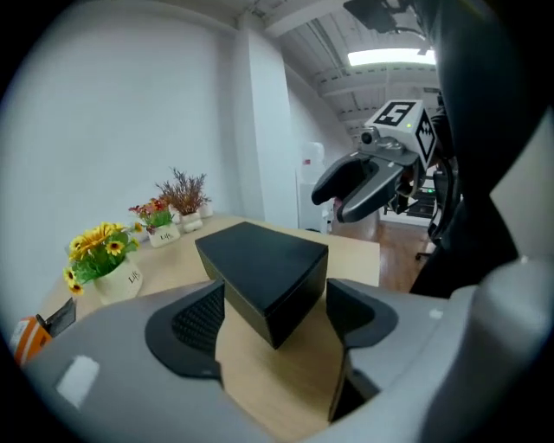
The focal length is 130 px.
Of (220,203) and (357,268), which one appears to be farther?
(220,203)

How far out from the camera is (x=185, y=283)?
227 millimetres

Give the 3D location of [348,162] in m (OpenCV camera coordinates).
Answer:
(0.107, -0.086, 0.174)

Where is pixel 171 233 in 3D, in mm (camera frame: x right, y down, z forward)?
(-407, 55, 422)

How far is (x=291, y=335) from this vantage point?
134 millimetres

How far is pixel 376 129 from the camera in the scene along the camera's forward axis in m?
0.131

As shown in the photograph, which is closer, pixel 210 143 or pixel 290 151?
pixel 210 143

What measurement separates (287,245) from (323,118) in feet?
9.693

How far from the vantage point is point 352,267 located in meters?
0.240

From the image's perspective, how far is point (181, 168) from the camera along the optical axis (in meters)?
0.707

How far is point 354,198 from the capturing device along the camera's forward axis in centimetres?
12.5

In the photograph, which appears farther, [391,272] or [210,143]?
[391,272]

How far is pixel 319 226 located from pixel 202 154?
1.344m

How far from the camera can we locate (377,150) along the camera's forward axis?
0.451 feet

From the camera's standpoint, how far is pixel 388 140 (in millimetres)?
125

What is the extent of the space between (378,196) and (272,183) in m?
0.954

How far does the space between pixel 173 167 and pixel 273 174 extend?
72.2 centimetres

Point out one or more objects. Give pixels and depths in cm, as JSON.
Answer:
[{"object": "box", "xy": [260, 267], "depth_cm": 14.3}]
